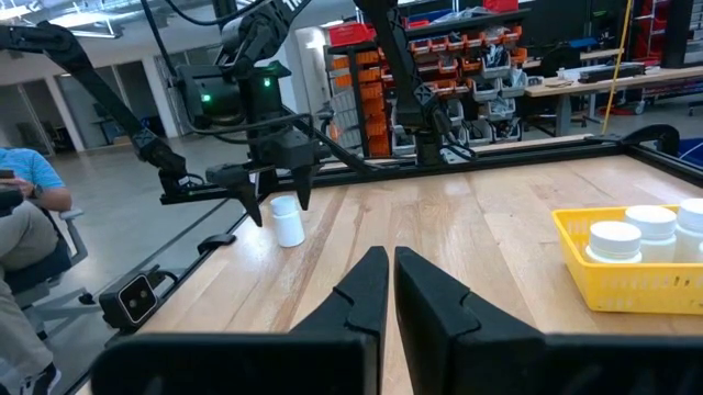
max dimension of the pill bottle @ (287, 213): 3.0 inches
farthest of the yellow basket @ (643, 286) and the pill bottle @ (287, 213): The pill bottle
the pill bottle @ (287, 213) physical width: 1.5 inches
